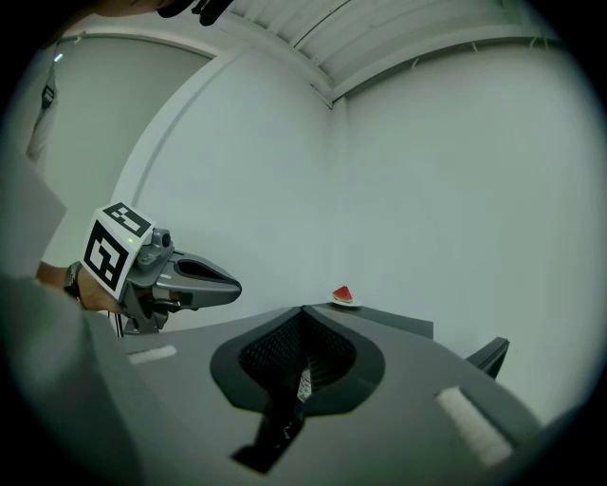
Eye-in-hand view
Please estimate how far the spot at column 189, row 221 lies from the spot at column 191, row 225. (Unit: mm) approx. 16 millimetres
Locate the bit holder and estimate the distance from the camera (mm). not in frame
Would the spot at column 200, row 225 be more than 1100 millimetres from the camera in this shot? no
